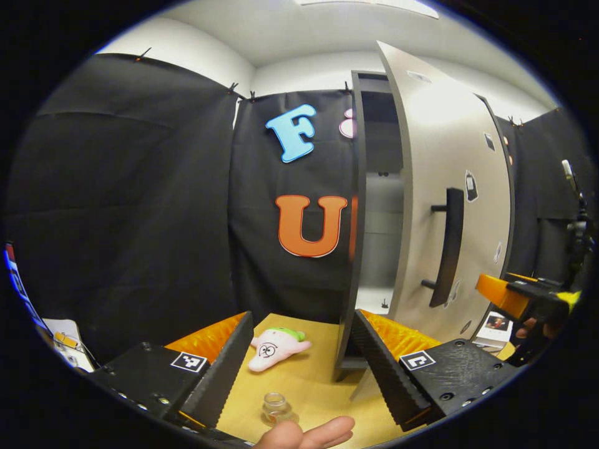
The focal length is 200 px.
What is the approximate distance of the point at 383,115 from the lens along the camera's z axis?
18.74 inches

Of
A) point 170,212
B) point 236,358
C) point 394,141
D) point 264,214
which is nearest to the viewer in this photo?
point 236,358

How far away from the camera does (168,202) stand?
2.150ft

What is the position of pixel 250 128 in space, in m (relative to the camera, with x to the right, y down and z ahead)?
(-0.256, -0.559, 0.900)

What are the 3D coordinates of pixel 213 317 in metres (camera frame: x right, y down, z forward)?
(-0.429, 0.516, 0.825)

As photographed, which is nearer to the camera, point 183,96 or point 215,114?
point 183,96

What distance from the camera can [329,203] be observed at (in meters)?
0.78

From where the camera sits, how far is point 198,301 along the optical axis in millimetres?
766

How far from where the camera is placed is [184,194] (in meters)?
0.71

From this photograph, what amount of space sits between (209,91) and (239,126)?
283mm

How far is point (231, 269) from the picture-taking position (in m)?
0.91

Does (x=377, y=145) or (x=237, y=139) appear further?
(x=237, y=139)

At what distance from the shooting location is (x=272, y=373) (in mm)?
433

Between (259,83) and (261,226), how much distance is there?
0.99 metres

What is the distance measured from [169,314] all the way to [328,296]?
71.0 cm

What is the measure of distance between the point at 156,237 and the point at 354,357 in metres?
0.80

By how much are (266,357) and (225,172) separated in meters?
0.86

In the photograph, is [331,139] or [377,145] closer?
[377,145]

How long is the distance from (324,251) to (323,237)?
6.3 centimetres

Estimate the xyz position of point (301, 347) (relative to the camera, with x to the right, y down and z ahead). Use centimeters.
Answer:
(0.1, 41.7, 49.1)

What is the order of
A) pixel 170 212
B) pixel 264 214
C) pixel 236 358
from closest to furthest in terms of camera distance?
1. pixel 236 358
2. pixel 170 212
3. pixel 264 214

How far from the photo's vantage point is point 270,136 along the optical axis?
2.848 ft

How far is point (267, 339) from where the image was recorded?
1.686ft
